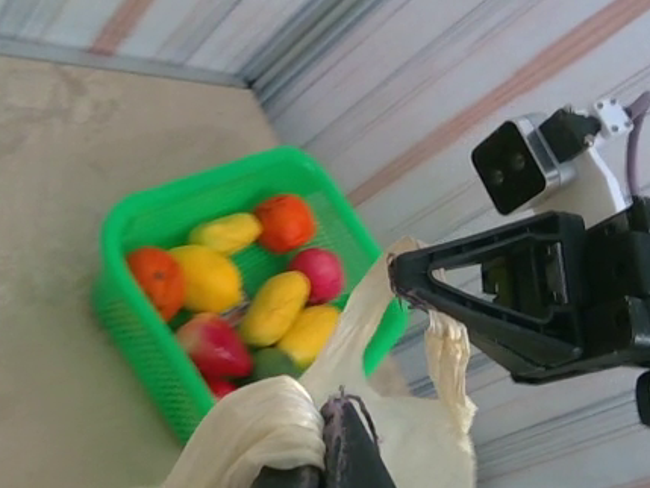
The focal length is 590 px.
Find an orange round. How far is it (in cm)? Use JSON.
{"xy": [288, 220], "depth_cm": 70.4}
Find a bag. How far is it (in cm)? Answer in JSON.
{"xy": [231, 446], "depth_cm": 8.7}
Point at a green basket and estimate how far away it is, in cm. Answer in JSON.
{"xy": [159, 215], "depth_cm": 54.7}
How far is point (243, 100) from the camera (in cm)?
90.7
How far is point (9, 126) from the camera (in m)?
0.57
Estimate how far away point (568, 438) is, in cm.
77.6
